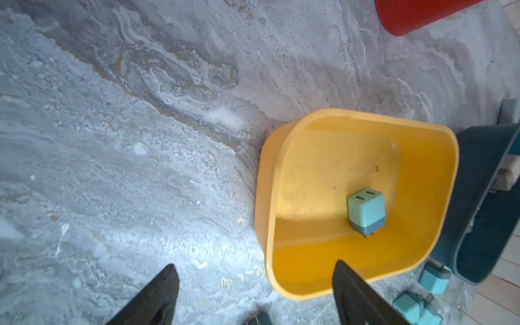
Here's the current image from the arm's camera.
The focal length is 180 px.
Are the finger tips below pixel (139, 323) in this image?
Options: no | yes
no
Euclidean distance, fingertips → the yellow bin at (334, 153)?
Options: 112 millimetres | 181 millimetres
181 millimetres
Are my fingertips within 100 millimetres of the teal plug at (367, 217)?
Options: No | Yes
No
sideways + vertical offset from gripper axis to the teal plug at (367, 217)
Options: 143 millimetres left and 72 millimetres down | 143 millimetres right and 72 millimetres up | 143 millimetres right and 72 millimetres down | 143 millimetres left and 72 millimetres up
143 millimetres right and 72 millimetres down
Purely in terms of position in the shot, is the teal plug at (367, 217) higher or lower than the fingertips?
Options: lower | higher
higher
